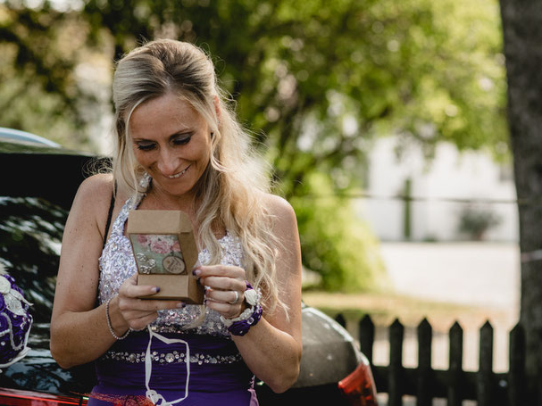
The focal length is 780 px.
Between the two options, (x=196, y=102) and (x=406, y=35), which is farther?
(x=406, y=35)

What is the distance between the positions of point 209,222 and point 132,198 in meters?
0.22

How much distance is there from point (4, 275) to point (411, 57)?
31.2 feet

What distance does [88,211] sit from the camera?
2.11 m

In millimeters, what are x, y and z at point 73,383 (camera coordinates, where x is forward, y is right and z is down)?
(2175, -546, 499)

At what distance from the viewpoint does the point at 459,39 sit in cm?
1113

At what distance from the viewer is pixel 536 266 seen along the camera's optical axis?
5.43m

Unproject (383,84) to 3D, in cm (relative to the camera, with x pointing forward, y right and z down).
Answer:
(1125, 162, -171)

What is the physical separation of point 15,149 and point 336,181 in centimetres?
1164

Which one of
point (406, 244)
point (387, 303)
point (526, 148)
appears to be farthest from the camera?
point (406, 244)

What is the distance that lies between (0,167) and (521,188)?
383 cm

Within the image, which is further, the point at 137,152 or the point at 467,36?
the point at 467,36

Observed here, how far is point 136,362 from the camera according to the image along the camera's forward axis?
2.04 m

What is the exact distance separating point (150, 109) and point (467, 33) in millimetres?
10095

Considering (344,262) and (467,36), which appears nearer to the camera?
(467,36)

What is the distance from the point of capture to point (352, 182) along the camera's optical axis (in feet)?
48.9

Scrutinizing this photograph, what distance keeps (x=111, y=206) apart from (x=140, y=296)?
0.45m

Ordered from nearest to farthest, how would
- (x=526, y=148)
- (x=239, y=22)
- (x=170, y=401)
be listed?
(x=170, y=401) < (x=526, y=148) < (x=239, y=22)

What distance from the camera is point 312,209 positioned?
14881mm

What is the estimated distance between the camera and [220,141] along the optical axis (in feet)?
7.34

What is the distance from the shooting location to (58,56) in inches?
454

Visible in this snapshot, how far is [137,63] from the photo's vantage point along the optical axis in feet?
6.79

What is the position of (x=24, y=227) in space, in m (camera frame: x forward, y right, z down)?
(2.73, -0.85, 0.09)
